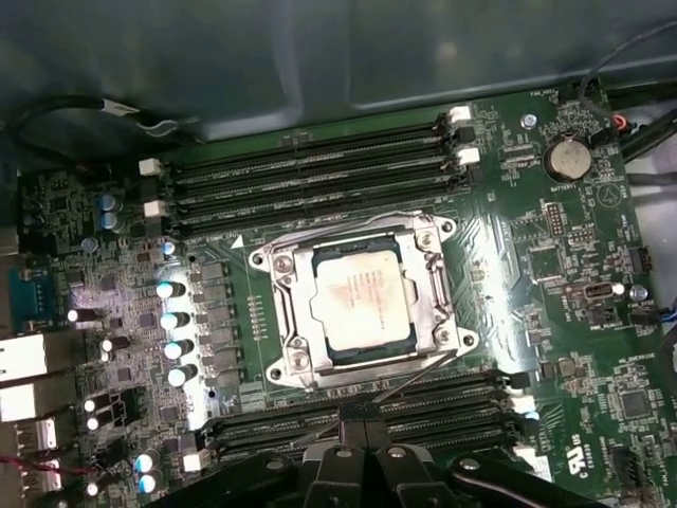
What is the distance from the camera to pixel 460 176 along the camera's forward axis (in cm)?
19.7

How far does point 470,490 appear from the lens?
0.101 metres

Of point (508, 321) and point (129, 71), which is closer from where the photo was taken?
point (129, 71)

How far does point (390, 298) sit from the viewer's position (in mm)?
197

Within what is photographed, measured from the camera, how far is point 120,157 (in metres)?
0.211

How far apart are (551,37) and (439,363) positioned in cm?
15.0

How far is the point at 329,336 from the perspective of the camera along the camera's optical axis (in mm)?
196

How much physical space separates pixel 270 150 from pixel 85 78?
82mm

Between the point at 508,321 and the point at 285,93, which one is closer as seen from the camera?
the point at 285,93

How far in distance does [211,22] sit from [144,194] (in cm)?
9.1

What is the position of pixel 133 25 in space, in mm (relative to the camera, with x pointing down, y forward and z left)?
(-72, 128, 62)

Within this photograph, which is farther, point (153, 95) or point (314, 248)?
point (314, 248)

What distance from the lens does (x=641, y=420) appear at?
0.200 meters

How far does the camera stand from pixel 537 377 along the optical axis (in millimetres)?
202

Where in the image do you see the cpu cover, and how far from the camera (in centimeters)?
[288,307], 20.0 centimeters

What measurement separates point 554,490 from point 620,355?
0.460 ft

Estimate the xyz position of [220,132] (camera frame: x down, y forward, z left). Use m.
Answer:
(-0.063, 0.210, 0.058)

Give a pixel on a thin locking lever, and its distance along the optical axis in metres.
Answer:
[419,375], 0.200 metres

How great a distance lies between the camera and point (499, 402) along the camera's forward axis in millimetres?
193
